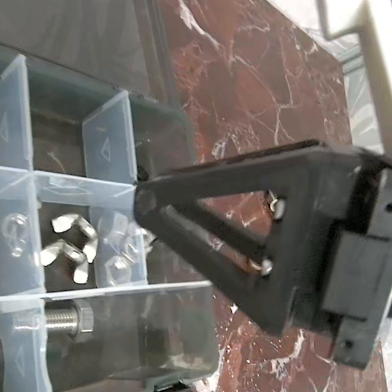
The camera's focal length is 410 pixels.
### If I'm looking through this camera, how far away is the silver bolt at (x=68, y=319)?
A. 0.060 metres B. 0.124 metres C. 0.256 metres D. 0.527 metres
C

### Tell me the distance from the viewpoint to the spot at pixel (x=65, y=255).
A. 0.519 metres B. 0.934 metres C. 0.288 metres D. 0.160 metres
C

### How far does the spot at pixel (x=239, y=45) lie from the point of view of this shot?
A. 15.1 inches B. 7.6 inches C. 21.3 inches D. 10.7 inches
C

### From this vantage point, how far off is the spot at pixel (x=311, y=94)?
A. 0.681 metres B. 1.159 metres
A

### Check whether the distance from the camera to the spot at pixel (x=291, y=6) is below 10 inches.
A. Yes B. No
B

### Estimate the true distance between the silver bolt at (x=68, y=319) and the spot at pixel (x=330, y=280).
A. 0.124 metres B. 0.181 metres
B

